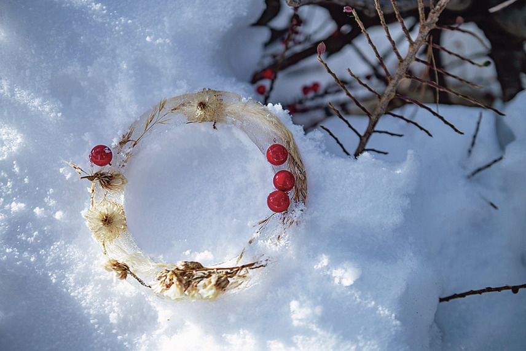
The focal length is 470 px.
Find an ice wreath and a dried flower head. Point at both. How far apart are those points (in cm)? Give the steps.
Ice wreath: pixel (193, 272), depth ≈ 32.8 cm
Dried flower head: pixel (106, 220), depth ≈ 33.1 cm
Difference across the image ≈ 7.1 cm
Depth difference = 33.1 - 32.8 = 0.3 cm
Straight-line distance = sqrt(difference across the image^2 + depth difference^2) = sqrt(7.1^2 + 0.3^2) = 7.1 cm
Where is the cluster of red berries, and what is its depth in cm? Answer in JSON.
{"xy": [279, 179], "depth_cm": 34.1}
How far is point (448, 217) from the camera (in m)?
0.385
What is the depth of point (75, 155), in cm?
36.2
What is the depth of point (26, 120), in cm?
36.2
